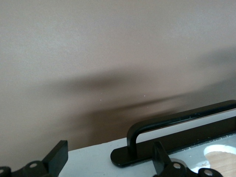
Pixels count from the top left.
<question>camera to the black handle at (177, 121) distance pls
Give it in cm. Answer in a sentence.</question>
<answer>The range from the camera to the black handle at (177, 121) is 16.2 cm.</answer>
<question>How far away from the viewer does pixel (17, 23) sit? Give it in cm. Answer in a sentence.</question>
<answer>The range from the camera to pixel (17, 23) is 23.1 cm.</answer>
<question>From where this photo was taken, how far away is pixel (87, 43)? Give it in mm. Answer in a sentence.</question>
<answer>The camera is separated from pixel (87, 43) by 264 mm.</answer>
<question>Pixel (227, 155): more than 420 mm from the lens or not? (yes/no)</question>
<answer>no</answer>
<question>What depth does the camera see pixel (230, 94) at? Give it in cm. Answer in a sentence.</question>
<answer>Pixel (230, 94) has a depth from the camera of 38.8 cm.</answer>
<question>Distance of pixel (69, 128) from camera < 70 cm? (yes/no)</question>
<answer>yes</answer>
